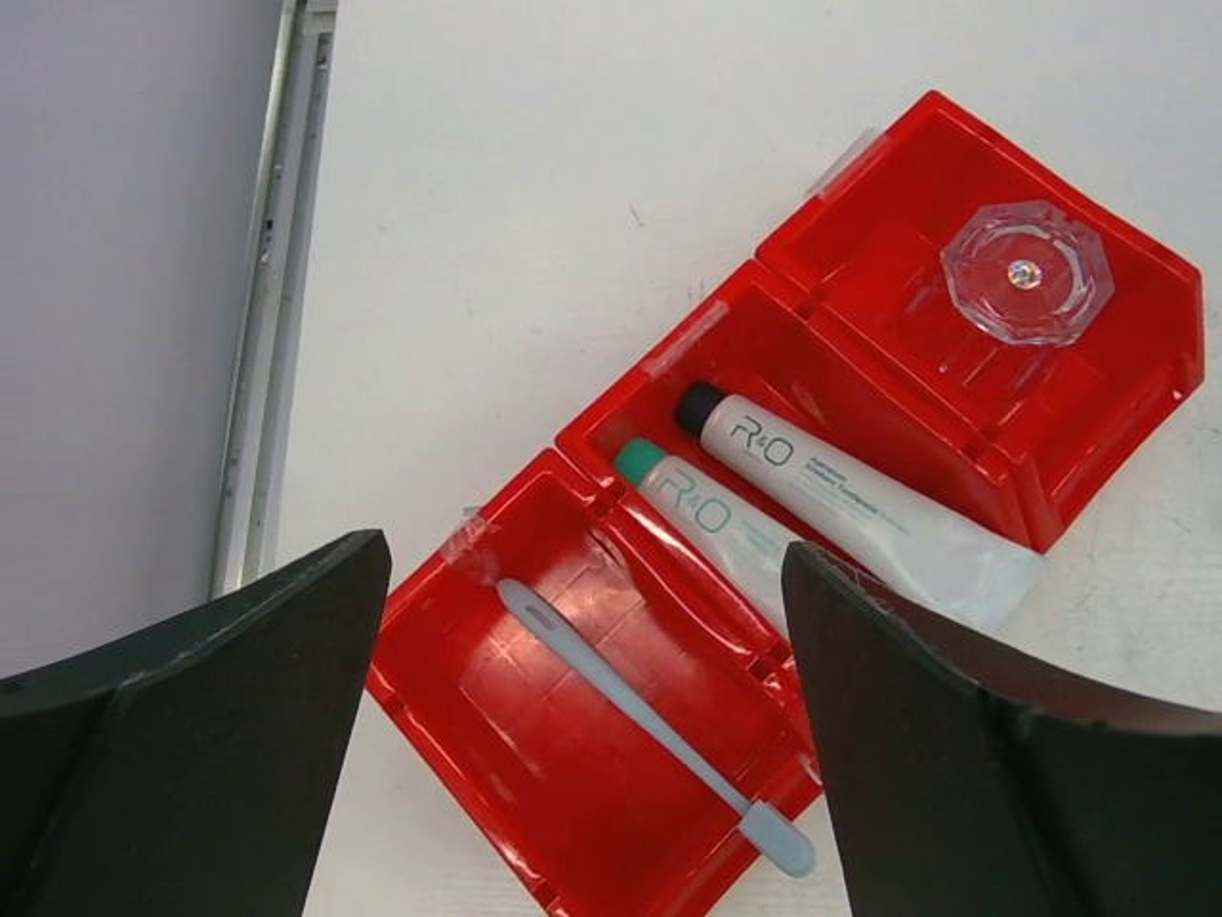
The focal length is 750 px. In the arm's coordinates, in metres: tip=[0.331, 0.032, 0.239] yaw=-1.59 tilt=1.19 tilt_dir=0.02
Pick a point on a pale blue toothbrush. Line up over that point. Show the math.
Pale blue toothbrush: pixel (650, 723)
Going straight down, the gripper lands at: (637, 638)
Gap right in the picture ≈ 0.007 m
Gap up in the picture ≈ -0.038 m
Picture right, in the arm's axes = (cos(yaw), sin(yaw)) = (cos(-1.59), sin(-1.59)) = (-0.019, -1.000)
Picture up, in the arm's axes = (-sin(yaw), cos(yaw)) = (1.000, -0.019)
Move = gap right × picture right + gap up × picture up = 0.007 × (-0.019, -1.000) + (-0.038) × (1.000, -0.019) = (-0.038, -0.006) m
Target = tip + move = (0.331, 0.032) + (-0.038, -0.006) = (0.293, 0.026) m
Distance to move = √((-0.038)² + (-0.006)²) = 0.038 m
Lined up before moving (within 0.02 m)? 0.038 ≥ 0.02, so no
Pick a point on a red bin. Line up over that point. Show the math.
Red bin: pixel (478, 765)
Going straight down, the gripper lands at: (637, 638)
Gap right in the picture ≈ -0.062 m
Gap up in the picture ≈ -0.054 m
Picture right, in the arm's axes = (cos(yaw), sin(yaw)) = (cos(-1.59), sin(-1.59)) = (-0.019, -1.000)
Picture up, in the arm's axes = (-sin(yaw), cos(yaw)) = (1.000, -0.019)
Move = gap right × picture right + gap up × picture up = -0.062 × (-0.019, -1.000) + (-0.054) × (1.000, -0.019) = (-0.053, 0.063) m
Target = tip + move = (0.331, 0.032) + (-0.053, 0.063) = (0.278, 0.095) m
Distance to move = √((-0.053)² + 0.063²) = 0.082 m
Lined up before moving (within 0.02 m)? 0.082 ≥ 0.02, so no
